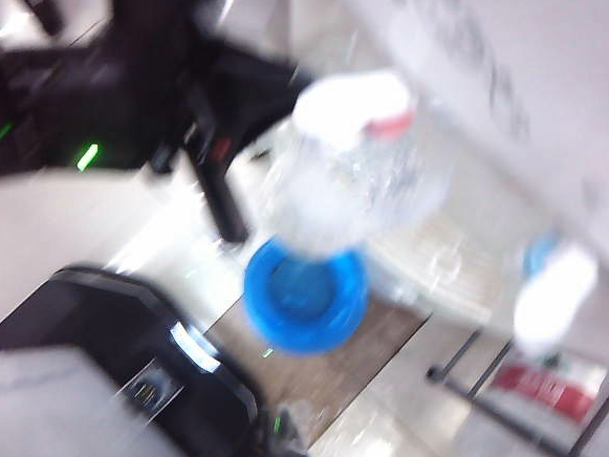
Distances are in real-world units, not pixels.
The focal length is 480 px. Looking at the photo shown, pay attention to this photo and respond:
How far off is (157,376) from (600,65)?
845 mm

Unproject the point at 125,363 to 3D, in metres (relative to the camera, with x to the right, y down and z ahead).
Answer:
(-0.310, 0.233, 0.834)

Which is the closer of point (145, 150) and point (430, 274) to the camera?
point (145, 150)

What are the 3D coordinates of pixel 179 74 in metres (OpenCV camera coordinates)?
(-0.057, -0.070, 0.220)

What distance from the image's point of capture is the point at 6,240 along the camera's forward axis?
0.987 m

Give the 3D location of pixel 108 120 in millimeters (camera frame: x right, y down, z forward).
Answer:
(-83, -46, 204)

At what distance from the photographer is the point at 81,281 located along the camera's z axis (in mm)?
851

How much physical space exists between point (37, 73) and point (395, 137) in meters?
0.153

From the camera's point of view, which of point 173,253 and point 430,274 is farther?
point 173,253

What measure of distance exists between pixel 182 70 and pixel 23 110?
6.8 cm

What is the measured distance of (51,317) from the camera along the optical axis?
83.9 cm

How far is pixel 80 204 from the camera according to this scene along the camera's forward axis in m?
1.000

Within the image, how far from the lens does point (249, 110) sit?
23.6 centimetres

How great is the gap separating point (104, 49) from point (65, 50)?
1.5cm

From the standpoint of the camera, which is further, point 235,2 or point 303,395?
point 303,395

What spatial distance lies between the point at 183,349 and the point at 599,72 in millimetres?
817

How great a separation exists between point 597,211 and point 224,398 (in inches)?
30.51

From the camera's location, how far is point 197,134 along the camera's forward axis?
0.723 ft

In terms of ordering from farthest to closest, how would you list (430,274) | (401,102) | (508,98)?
(430,274)
(401,102)
(508,98)

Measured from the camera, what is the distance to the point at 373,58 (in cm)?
20.6

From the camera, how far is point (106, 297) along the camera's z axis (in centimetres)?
85.4

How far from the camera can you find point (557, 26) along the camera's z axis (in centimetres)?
11.2

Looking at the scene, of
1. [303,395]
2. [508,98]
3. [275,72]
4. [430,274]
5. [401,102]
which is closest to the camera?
[508,98]
